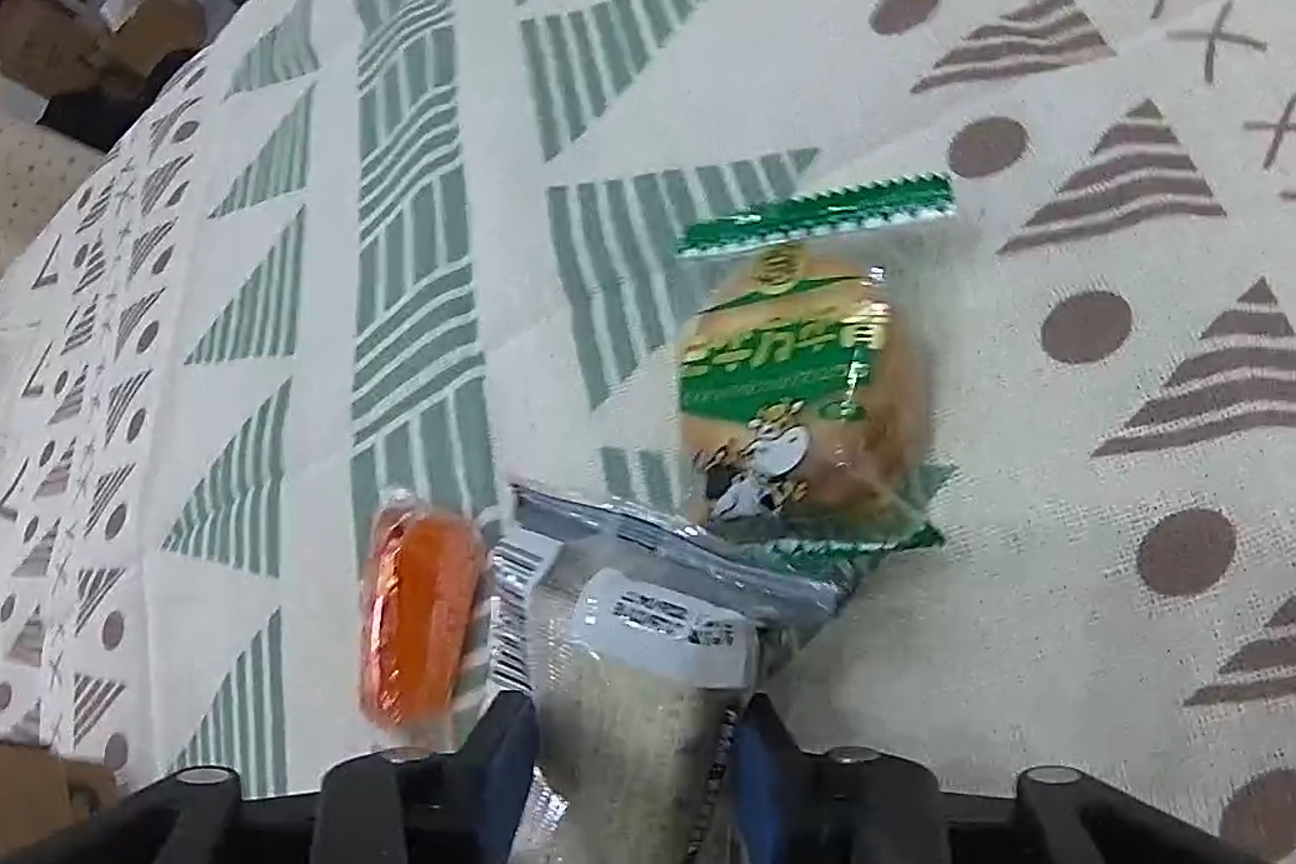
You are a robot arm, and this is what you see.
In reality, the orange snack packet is 0.025 m wide.
